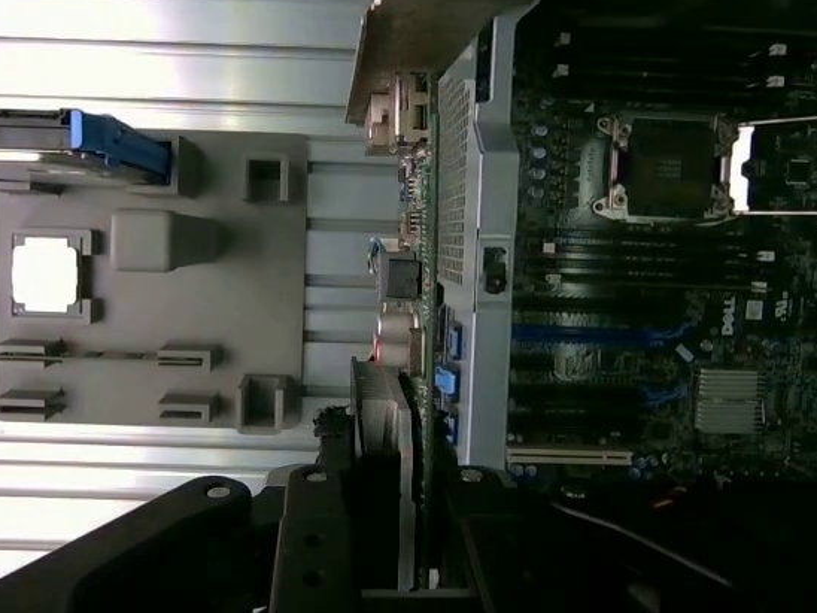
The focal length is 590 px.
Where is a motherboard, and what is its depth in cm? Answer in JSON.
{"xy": [670, 288], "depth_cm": 40.0}
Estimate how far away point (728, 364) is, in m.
0.404
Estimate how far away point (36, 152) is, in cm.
26.0
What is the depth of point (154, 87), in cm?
40.9
